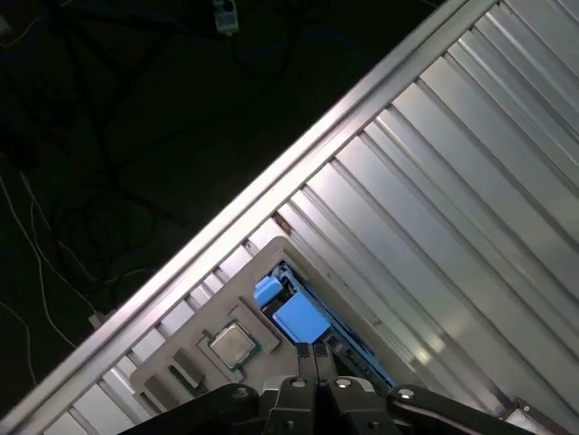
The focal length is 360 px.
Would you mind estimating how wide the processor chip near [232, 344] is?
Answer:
Roughly 3.5 centimetres.
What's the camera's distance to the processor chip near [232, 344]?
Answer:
Roughly 33.2 centimetres.
